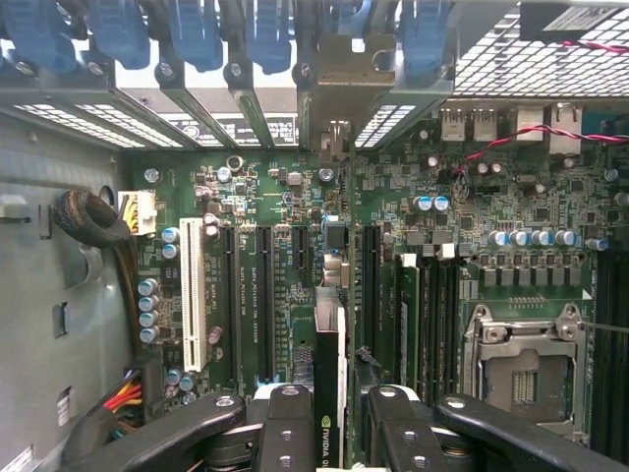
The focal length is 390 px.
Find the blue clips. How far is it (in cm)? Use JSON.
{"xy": [197, 29], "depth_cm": 9.8}
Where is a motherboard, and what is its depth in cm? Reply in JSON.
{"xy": [296, 196], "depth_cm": 22.5}
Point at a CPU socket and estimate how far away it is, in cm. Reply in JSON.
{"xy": [526, 370], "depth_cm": 23.3}
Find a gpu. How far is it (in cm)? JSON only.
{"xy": [330, 360], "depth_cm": 12.6}
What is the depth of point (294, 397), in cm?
10.3
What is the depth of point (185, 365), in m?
0.215
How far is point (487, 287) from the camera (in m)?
0.231
